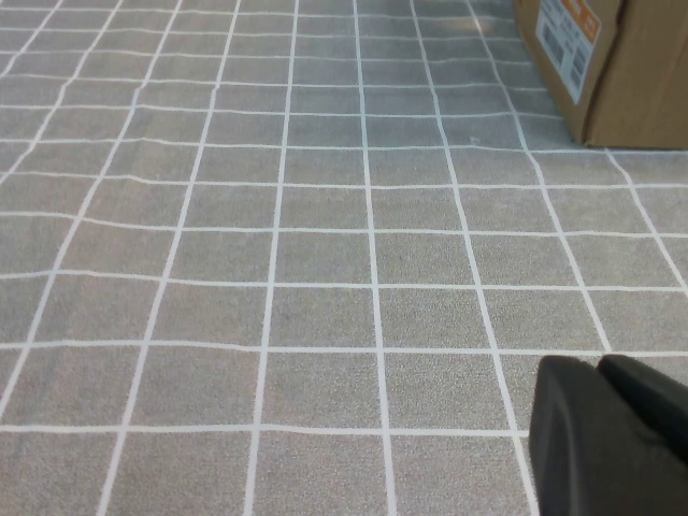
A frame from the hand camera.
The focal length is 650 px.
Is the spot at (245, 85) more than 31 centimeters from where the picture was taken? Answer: Yes
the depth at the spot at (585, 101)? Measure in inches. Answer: About 15.0 inches from the camera.
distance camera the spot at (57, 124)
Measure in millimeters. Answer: About 399 millimeters from the camera.
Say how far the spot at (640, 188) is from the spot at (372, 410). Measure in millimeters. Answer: 214 millimeters
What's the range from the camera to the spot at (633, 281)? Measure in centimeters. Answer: Estimated at 31.0 centimeters.
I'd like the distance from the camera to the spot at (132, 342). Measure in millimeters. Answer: Somewhere near 274 millimeters.
